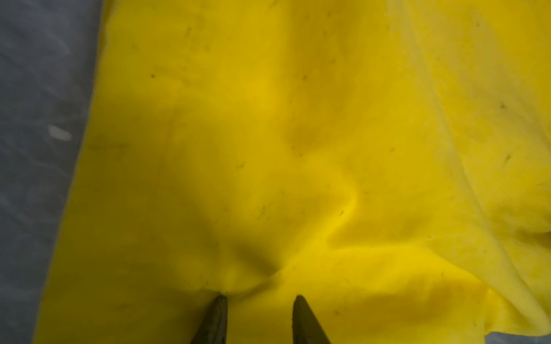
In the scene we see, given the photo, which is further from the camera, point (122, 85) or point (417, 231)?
point (417, 231)

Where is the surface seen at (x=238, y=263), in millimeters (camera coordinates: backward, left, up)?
(-89, 16, -36)

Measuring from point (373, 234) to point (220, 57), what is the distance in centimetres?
9.6

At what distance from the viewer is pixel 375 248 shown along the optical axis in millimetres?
111

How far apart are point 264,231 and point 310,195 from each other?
0.02 meters

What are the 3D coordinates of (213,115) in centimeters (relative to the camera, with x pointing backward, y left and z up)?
(-7.9, 2.3, 1.9)

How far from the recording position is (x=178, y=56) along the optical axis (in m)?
0.07

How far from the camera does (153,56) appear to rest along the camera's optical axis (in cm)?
7.2

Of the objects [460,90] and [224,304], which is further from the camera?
[460,90]

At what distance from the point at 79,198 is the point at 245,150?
5.8cm

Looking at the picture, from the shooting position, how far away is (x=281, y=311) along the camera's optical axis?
10.1cm

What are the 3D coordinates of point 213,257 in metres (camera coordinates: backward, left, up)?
(-0.085, 0.025, -0.032)

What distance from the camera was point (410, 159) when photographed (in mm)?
98

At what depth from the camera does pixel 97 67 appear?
68 mm

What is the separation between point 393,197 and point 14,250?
14.0 cm

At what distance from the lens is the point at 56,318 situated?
67 mm

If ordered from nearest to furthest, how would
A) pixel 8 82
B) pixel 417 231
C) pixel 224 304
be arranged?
1. pixel 8 82
2. pixel 224 304
3. pixel 417 231

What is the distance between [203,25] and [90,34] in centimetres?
3.5

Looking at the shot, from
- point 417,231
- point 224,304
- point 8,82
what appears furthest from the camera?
point 417,231

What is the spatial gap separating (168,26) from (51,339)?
10.6 centimetres

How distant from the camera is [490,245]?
13.4cm

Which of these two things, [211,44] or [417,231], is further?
[417,231]

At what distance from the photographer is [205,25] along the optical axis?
0.07m
